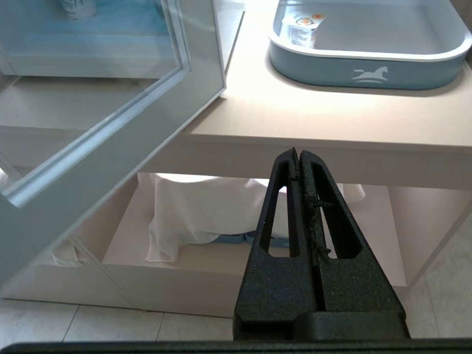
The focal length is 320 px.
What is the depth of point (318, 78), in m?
0.528
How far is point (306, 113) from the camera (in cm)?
48.6
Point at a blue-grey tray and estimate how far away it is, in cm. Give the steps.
Position in the image: (369, 74)
Edge pixels: (271, 44), (471, 44)
Size in the image = 471 - 271 = 200 px
True size ≈ 32.2 cm
Distance from the camera = focal length · true size / size in the image = 320 · 32.2 / 200 = 51.5 cm
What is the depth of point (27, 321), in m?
1.168
